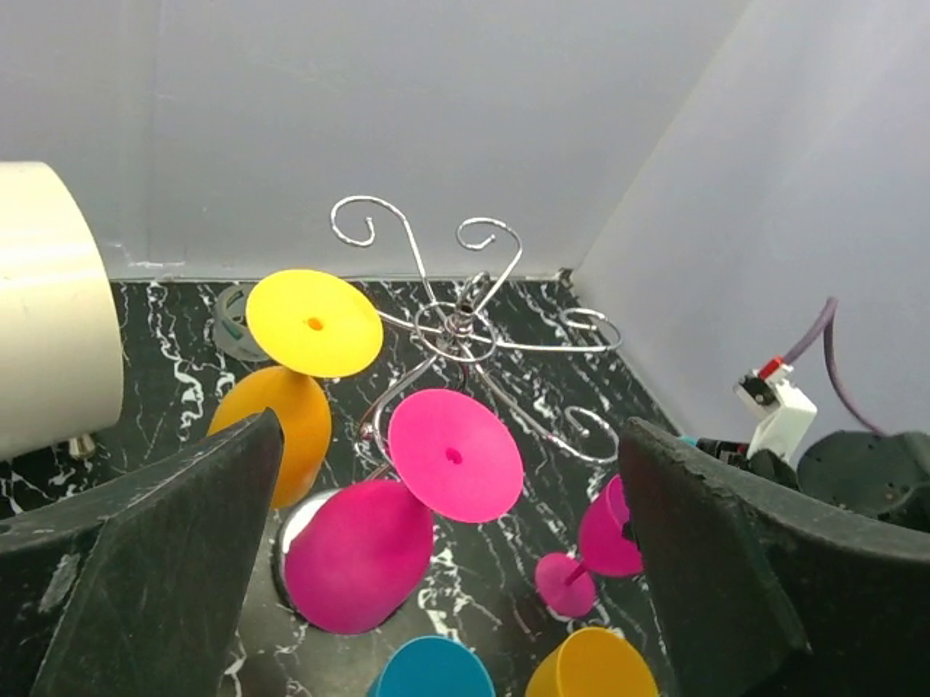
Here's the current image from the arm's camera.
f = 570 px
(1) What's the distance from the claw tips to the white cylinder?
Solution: 385 millimetres
